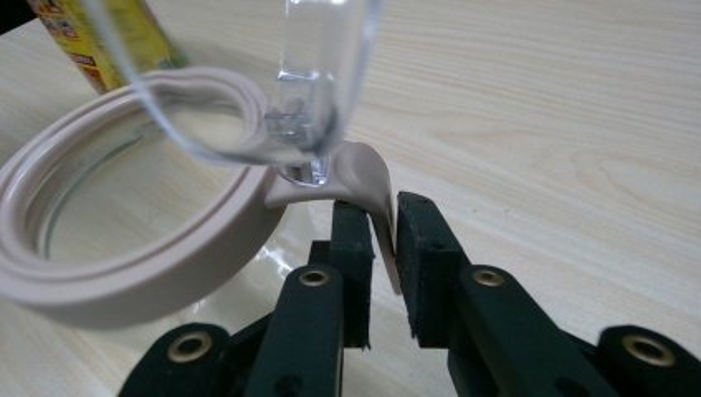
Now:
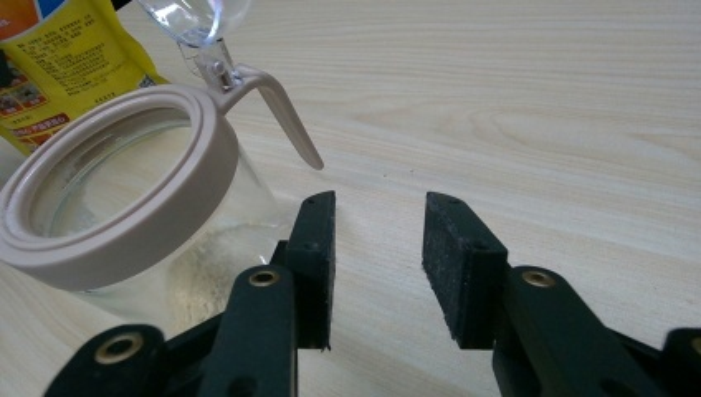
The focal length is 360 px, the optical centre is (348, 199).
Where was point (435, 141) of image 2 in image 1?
[532, 179]
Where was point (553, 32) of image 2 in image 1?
[661, 71]
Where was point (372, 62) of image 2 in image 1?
[451, 71]
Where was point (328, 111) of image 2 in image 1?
[401, 121]
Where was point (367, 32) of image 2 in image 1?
[443, 36]
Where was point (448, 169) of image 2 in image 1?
[550, 216]
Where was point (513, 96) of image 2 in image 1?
[621, 140]
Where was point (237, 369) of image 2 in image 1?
on the gripper
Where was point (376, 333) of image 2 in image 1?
out of view
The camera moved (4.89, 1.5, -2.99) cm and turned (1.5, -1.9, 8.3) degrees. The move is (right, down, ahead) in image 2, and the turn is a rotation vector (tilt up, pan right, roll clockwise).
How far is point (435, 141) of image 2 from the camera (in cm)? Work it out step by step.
In image 1: (532, 179)
Lens distortion: small
Corrected for the turn = (532, 179) rotated by (-1.5, 1.9, -8.3) degrees = (543, 161)
Disparity in x = 543 - 435 = 108 px
Pixels from centre = 543 - 348 = 195 px
Depth = (focal length · move right - pixels from centre · move ahead) / disparity = (360 · 4.89 - 195 · (-2.99)) / 108 = (1760.4 - (-583.05)) / 108 = 2343.45 / 108 = 21.7 cm
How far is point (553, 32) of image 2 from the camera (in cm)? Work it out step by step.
In image 1: (661, 71)
Lens distortion: small
Corrected for the turn = (661, 71) rotated by (-1.5, 1.9, -8.3) degrees = (657, 33)
Disparity in x = 657 - 553 = 104 px
Pixels from centre = 657 - 348 = 309 px
Depth = (focal length · move right - pixels from centre · move ahead) / disparity = (360 · 4.89 - 309 · (-2.99)) / 104 = (1760.4 - (-923.91)) / 104 = 2684.31 / 104 = 25.8 cm
